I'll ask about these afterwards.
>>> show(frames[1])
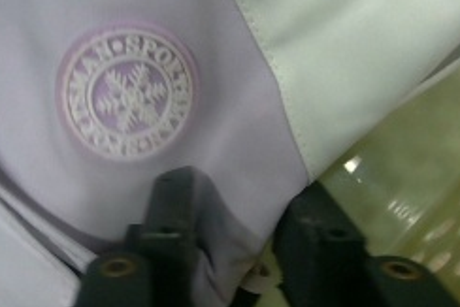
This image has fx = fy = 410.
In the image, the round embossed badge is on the left.
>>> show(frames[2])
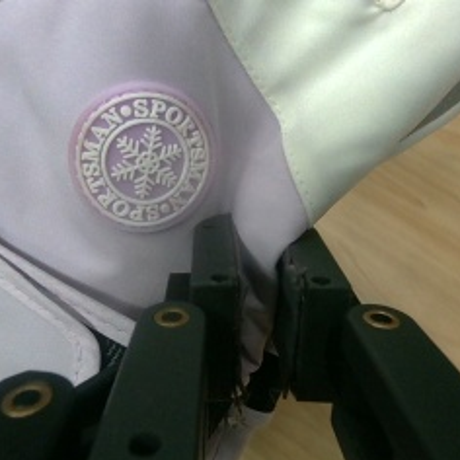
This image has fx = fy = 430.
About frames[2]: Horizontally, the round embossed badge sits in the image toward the left.
